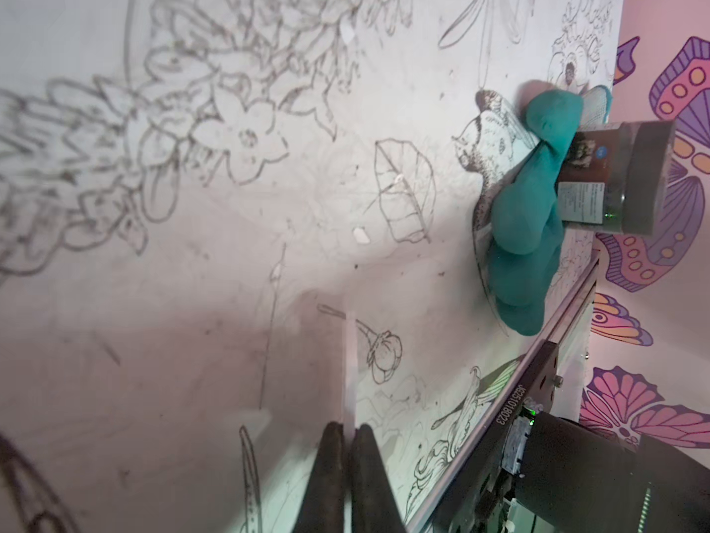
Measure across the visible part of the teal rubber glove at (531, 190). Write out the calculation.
Physical span: about 12.6 cm
Endpoints: (511, 328), (547, 91)
Apparent span = sqrt((547 - 511)^2 + (328 - 91)^2) = 240 px
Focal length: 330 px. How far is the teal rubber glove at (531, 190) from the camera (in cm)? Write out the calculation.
Depth = focal length * physical span / apparent span = 330 * 12.6 / 240 = 17.3 cm
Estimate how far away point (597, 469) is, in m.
0.204
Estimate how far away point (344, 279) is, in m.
0.109
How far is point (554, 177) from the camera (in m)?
0.210
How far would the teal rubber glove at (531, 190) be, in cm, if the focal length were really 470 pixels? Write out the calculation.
Depth = focal length * physical span / apparent span = 470 * 12.6 / 240 = 24.7 cm
